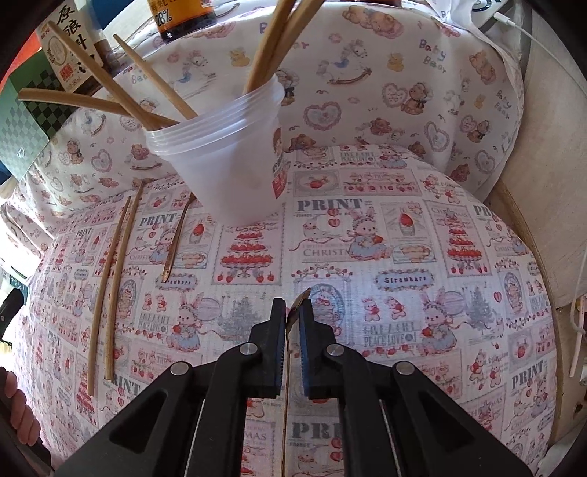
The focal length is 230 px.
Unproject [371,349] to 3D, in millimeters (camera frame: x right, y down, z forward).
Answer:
(48, 63, 122)

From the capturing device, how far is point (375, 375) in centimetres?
6.5

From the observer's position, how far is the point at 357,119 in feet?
0.615

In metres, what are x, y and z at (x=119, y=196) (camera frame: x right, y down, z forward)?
(-0.247, -0.072, 0.244)

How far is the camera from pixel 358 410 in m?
0.048

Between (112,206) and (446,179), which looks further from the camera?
(112,206)

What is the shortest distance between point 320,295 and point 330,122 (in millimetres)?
162

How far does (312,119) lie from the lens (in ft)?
0.627

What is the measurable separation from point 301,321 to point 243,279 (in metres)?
0.071

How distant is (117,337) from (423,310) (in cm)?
24.9

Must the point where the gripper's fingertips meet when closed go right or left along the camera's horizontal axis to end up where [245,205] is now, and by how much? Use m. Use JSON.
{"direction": "left", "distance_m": 0.037}

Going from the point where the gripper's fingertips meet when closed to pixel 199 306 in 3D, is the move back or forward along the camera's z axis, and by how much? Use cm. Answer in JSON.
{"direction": "forward", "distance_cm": 2.2}

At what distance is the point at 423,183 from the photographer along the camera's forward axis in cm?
18.1

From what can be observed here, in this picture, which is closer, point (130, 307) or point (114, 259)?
point (130, 307)

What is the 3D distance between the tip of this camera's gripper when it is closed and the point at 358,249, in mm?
64

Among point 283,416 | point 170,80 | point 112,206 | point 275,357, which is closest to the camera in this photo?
point 275,357

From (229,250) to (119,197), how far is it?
0.223 m

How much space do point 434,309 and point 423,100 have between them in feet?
0.629

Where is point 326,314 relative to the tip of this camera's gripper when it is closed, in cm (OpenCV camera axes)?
(2.0, 0.6, 0.9)

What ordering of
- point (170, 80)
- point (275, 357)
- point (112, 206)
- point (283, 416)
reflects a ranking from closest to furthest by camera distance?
point (275, 357), point (283, 416), point (170, 80), point (112, 206)

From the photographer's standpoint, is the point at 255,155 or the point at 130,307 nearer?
the point at 255,155

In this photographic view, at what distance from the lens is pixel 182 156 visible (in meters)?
0.107

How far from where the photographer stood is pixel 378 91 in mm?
157

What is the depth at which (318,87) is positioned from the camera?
159mm

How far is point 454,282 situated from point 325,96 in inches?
7.35

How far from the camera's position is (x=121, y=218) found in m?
0.211

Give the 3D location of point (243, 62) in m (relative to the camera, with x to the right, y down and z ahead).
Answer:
(-0.040, -0.149, 0.133)
